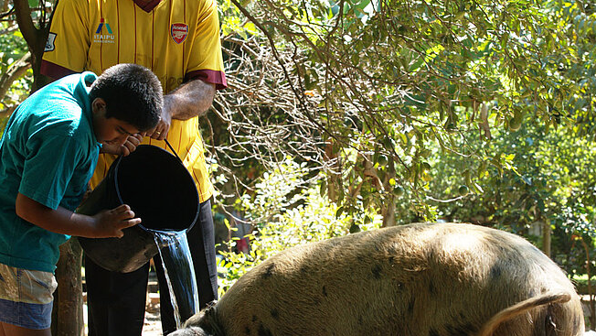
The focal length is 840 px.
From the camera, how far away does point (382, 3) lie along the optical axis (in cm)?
479

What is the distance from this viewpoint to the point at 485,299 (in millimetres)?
2851

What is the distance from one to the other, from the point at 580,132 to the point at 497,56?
7.61 m

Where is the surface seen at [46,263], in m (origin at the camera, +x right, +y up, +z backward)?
(-1.02, -0.39, -3.46)

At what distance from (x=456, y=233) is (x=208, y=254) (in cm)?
148

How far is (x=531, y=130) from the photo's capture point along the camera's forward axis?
1511cm

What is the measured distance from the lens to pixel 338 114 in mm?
4971

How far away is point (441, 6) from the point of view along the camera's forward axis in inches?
193

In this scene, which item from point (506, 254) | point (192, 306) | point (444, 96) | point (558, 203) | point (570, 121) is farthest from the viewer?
point (558, 203)

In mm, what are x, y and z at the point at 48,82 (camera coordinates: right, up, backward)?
(-1164, 396, -4024)

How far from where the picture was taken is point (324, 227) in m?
9.05

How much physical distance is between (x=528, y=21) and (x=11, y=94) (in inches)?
332

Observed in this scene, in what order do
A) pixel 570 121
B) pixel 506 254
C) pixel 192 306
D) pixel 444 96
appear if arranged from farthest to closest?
pixel 570 121
pixel 444 96
pixel 192 306
pixel 506 254

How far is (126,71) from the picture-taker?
327 cm

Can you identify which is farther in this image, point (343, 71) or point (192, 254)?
point (343, 71)

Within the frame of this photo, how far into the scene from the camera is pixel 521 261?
2955 millimetres

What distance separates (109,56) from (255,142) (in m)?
3.11

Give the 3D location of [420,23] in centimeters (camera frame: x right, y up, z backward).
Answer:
(70, 82, -481)

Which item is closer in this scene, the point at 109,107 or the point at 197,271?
the point at 109,107

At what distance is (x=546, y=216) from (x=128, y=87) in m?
10.4

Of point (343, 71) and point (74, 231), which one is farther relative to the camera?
point (343, 71)

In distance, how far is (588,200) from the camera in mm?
14236

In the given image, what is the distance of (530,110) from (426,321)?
2407 mm
